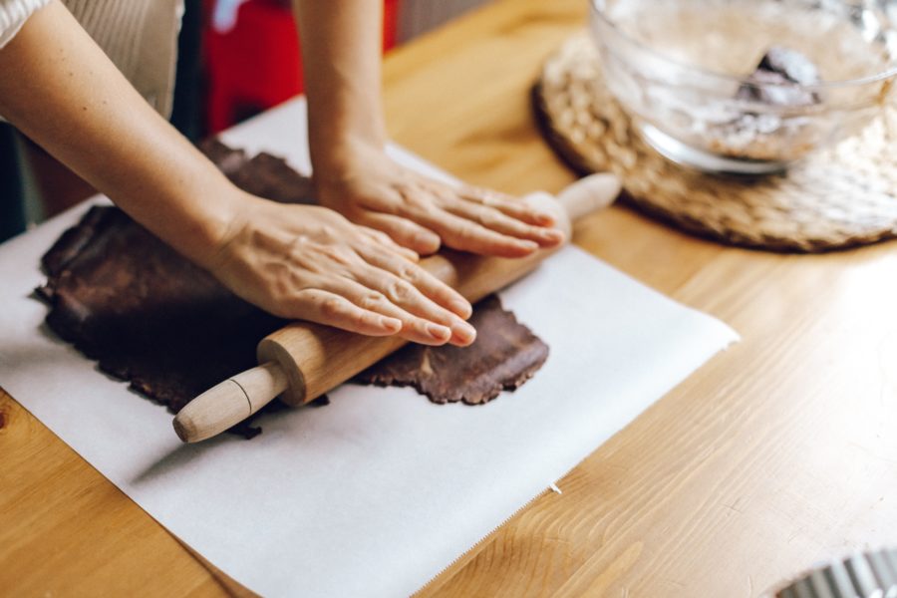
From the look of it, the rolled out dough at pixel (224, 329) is 82 cm from the camera.
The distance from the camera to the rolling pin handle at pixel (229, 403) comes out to 74 cm.
